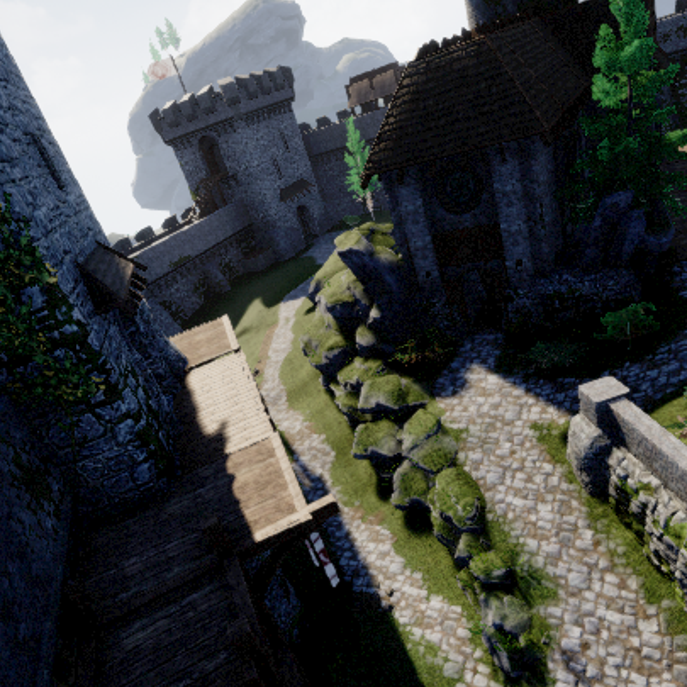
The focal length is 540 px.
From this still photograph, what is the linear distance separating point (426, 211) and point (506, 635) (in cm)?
1576

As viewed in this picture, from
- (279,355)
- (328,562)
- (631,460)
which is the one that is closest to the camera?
(328,562)

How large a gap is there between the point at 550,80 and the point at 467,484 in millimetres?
16256

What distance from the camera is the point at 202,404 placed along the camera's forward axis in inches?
729

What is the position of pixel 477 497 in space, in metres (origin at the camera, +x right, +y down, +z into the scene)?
(4.15, 4.83, 16.31)

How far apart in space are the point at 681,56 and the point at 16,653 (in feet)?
199

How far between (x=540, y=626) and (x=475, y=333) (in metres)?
13.2

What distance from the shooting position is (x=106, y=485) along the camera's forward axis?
538 inches

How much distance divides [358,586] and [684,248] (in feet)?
57.9

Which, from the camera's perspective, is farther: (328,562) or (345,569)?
(345,569)

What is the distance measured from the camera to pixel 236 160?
57615mm

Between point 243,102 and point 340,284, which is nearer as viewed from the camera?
point 340,284

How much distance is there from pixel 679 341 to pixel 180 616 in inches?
635

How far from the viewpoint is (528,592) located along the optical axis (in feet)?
44.8

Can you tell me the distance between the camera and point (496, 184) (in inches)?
806

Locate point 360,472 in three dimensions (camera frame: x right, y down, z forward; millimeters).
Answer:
(706, 5400, 21926)

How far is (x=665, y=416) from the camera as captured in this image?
1492cm

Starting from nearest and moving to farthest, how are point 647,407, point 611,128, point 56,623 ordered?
point 56,623, point 647,407, point 611,128

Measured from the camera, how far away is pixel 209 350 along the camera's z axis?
22798 millimetres

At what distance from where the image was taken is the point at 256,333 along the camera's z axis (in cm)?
4324

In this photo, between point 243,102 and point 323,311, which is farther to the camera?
point 243,102

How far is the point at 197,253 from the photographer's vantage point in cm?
5348

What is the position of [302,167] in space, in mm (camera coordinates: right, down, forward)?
(-4551, -19452, 63747)
